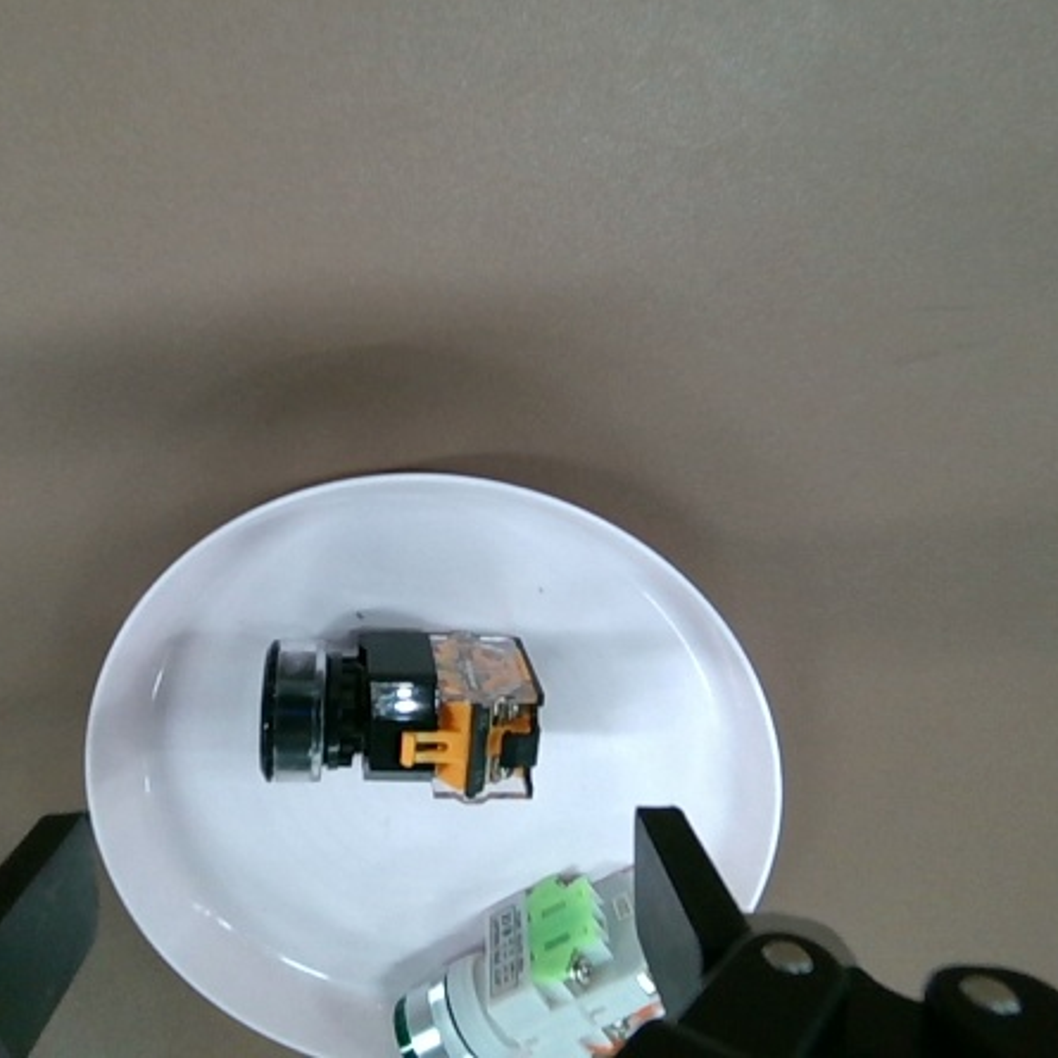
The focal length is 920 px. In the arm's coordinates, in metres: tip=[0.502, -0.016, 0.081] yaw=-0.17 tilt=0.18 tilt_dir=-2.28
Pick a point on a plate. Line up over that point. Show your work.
Plate: at (300, 902)
Where the gripper would land: (397, 679)
Offset right in the picture ≈ -0.034 m
Offset up in the picture ≈ -0.090 m
Picture right, in the arm's axes = (cos(yaw), sin(yaw)) = (cos(-0.17), sin(-0.17)) = (0.986, -0.169)
Picture up, in the arm's axes = (-sin(yaw), cos(yaw)) = (0.169, 0.986)
Move = offset right * picture right + offset up * picture up = -0.034 * (0.986, -0.169) + (-0.090) * (0.169, 0.986) = (-0.049, -0.083) m
New position = tip + move = (0.502, -0.016) + (-0.049, -0.083) = (0.453, -0.099) m
Length of the move = sqrt((-0.049)^2 + (-0.083)^2) = 0.096 m
Lined up to begin with (within 0.02 m)? 0.096 >= 0.02, so no
